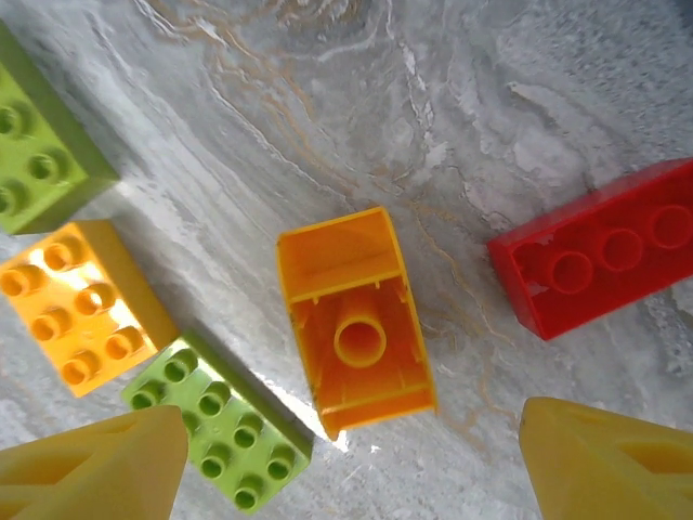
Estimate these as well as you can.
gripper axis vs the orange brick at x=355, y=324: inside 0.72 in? yes
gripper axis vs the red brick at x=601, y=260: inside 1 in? no
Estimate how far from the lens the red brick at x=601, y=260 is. roughly 4.9 in
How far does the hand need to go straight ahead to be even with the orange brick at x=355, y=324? roughly 1.0 in
